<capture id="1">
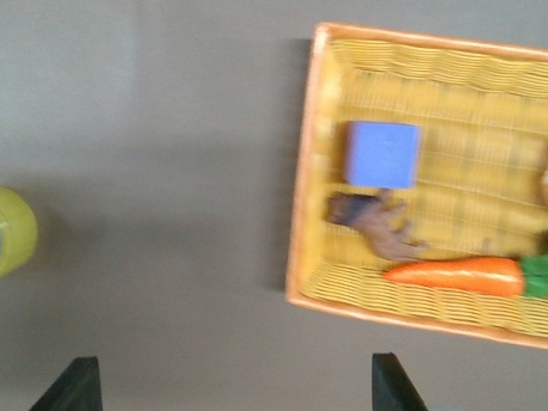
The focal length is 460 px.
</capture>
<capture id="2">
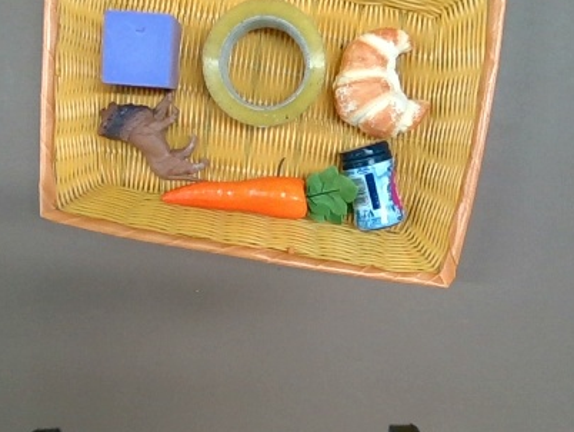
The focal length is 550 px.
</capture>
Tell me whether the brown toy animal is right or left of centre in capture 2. left
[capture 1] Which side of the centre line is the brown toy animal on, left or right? right
